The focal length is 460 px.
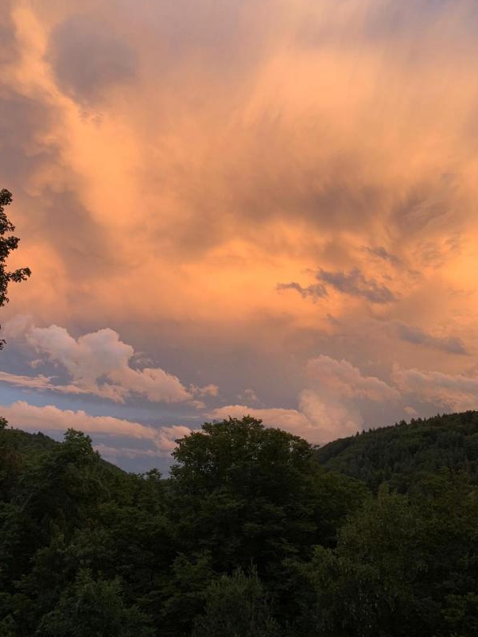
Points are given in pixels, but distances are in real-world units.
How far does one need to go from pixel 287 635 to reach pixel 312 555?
9.18 metres

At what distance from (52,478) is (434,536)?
3095cm

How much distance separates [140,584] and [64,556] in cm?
575

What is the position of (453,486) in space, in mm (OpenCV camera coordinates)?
(11879, 9290, 25920)

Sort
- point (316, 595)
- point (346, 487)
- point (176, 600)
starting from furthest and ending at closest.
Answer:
point (346, 487)
point (176, 600)
point (316, 595)

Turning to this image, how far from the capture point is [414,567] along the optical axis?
2066 cm

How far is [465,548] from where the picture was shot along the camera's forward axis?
21115 mm

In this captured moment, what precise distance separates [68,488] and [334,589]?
92.4ft

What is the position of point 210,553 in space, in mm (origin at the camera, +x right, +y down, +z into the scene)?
(-2018, 16456, 32639)

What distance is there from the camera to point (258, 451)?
127 feet

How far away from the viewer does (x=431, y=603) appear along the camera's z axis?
798 inches

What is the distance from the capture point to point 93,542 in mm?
33035

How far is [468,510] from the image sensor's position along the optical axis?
72.7 ft

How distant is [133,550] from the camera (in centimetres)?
3519

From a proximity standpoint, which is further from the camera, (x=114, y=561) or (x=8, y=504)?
(x=8, y=504)

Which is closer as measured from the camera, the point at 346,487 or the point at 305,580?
the point at 305,580

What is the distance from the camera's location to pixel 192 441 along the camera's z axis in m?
40.2

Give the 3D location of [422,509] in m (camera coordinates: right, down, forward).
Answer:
(9.57, 9.95, 24.42)

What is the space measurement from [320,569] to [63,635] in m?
15.7

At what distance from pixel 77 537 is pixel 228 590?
1799 centimetres

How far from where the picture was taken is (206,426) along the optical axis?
42759 mm

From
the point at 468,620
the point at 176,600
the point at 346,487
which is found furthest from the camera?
the point at 346,487
